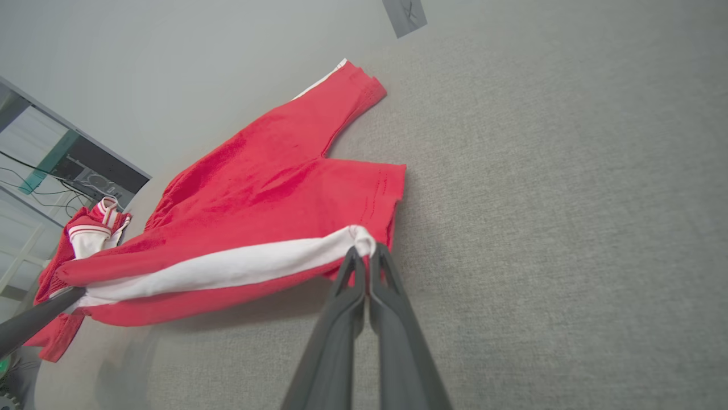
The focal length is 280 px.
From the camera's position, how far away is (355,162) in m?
0.219

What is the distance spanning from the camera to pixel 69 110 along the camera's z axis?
31.08 inches

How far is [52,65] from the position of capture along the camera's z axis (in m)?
0.684

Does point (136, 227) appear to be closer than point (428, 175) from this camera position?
No

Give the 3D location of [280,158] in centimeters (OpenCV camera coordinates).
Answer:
(-8.9, -7.2, 29.8)

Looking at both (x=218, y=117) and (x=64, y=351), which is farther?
(x=218, y=117)

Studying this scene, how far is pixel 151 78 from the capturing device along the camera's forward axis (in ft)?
2.360

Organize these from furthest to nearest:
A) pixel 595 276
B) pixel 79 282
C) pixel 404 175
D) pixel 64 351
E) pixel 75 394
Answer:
pixel 64 351
pixel 75 394
pixel 79 282
pixel 404 175
pixel 595 276

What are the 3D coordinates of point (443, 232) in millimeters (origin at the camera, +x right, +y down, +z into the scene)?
(50, 4, 175)

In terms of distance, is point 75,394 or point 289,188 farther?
point 75,394

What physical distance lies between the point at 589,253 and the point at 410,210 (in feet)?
0.332

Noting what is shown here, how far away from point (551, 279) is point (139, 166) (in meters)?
1.216

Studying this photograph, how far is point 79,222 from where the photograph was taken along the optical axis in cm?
43.0

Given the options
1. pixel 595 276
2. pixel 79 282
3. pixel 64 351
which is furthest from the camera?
pixel 64 351

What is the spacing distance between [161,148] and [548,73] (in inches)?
41.79

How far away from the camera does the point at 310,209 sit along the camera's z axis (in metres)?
0.223

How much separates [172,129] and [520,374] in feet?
3.391

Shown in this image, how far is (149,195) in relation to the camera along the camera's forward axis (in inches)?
21.02

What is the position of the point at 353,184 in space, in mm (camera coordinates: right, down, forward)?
(-7, -30, 203)

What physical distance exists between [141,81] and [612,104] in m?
0.979

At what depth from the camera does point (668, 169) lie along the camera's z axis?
134 millimetres

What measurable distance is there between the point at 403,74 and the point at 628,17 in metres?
0.187

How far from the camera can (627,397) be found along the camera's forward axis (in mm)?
105
